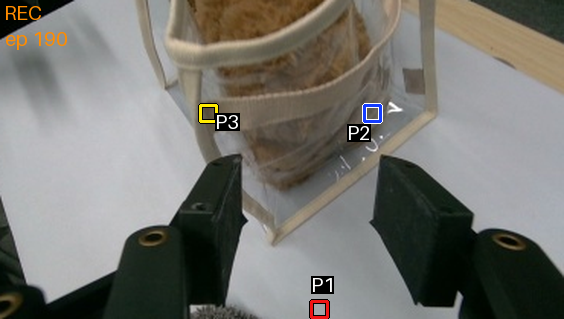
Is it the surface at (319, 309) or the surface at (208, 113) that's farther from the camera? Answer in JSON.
{"estimate": "surface at (319, 309)"}
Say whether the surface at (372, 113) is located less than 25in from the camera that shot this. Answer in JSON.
{"estimate": true}
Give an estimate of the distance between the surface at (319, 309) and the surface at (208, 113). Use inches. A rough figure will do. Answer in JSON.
{"estimate_in": 7}
